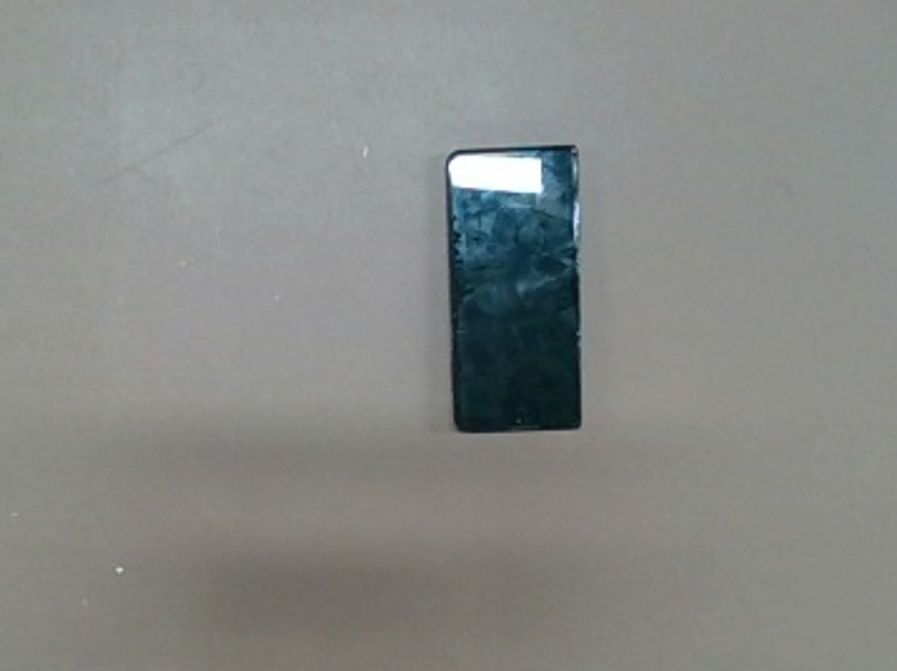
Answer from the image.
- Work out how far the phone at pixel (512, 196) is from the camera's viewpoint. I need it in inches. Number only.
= 21.0
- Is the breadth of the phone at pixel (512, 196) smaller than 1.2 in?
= No
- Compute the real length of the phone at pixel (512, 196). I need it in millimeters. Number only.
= 156
